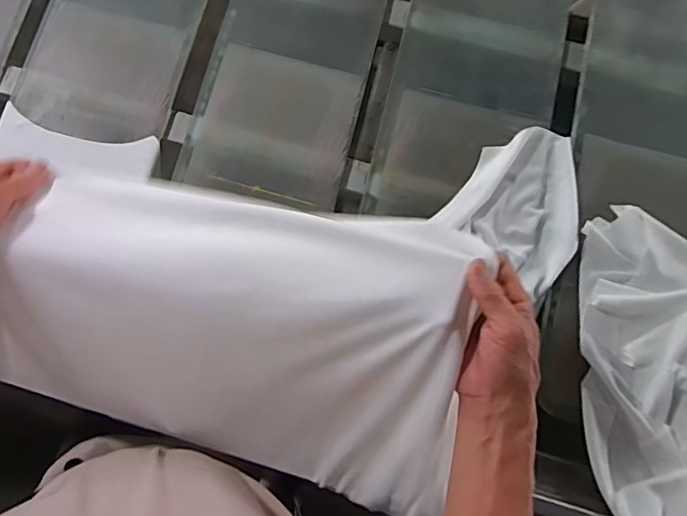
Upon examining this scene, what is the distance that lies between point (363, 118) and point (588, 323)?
0.359 m

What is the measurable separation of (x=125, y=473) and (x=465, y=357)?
290mm

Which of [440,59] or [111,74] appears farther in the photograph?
[440,59]

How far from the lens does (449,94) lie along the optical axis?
641 mm

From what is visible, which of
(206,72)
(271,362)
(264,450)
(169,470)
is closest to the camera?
(169,470)

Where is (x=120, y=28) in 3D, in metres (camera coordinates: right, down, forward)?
(-0.286, -0.294, 0.576)

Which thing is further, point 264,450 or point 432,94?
point 432,94

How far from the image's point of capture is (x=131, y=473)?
40.2 cm

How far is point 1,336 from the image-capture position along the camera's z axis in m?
0.454

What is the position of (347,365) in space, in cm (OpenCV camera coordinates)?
(-0.2, 9.2, 47.0)

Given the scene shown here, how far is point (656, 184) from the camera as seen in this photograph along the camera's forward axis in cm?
66.2

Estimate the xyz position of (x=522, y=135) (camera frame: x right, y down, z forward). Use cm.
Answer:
(20.5, -14.9, 62.9)

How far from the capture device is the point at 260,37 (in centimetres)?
60.6

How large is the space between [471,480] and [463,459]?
15 mm

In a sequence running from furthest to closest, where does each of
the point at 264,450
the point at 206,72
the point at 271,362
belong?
the point at 206,72
the point at 264,450
the point at 271,362

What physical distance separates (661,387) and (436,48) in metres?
0.446

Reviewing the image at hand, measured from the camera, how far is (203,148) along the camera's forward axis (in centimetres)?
58.1

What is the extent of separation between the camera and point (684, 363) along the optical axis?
63.0 centimetres

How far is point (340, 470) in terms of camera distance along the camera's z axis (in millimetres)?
539

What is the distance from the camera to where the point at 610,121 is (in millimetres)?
661

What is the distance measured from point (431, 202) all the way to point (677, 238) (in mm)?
282

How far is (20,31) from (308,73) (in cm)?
37.9

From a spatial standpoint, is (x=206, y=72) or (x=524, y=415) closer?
(x=524, y=415)
